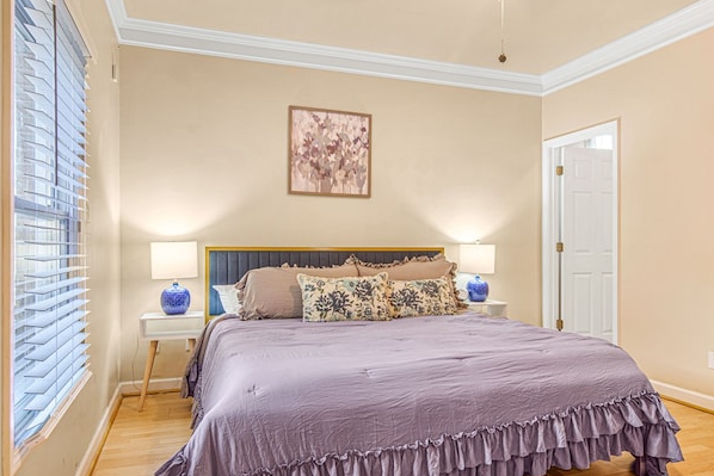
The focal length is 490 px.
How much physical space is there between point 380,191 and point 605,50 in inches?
88.1

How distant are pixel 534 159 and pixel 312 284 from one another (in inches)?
114

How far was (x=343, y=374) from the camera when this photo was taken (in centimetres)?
202

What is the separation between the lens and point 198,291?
3898mm

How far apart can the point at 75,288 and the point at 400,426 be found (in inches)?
61.2

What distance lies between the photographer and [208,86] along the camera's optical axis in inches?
155

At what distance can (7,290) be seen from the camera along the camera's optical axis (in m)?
1.32

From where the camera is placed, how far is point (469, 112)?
4.76 m

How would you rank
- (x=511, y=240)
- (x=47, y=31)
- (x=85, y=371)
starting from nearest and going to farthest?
(x=47, y=31), (x=85, y=371), (x=511, y=240)

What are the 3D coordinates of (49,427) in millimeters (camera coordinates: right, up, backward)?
(-1028, -635, -1646)

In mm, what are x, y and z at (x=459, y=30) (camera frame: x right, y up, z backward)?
(788, 1603, -3809)

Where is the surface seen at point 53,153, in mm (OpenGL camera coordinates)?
(-1087, 303, -1767)

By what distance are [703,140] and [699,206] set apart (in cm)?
47

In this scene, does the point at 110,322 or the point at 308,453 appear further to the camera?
the point at 110,322

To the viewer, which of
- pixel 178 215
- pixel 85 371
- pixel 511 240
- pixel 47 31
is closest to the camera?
pixel 47 31

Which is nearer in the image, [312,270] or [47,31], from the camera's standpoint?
[47,31]

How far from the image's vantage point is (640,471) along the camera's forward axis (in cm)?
242

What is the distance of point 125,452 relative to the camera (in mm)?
2718

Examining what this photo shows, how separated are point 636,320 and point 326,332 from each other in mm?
2664

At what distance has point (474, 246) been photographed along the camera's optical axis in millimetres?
4431

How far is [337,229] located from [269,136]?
3.18 ft

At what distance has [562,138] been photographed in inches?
187
